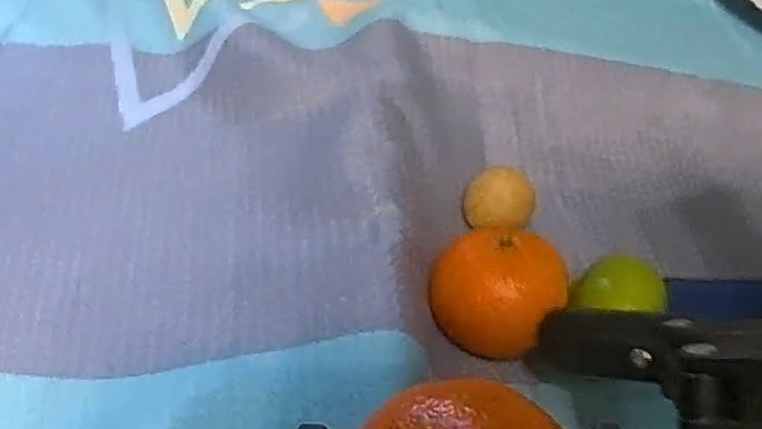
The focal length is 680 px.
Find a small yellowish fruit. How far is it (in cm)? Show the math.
Position in the image: (499, 199)
Edges: (462, 198), (536, 198)
Size in pixels = 536 - 462 = 74 px
Physical size: about 2.7 cm
Depth = focal length * physical size / size in pixels = 680 * 2.7 / 74 = 24.8 cm
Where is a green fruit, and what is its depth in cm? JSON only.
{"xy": [617, 284], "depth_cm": 21.2}
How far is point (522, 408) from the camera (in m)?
0.12
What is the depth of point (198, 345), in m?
0.18
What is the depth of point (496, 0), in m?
0.39
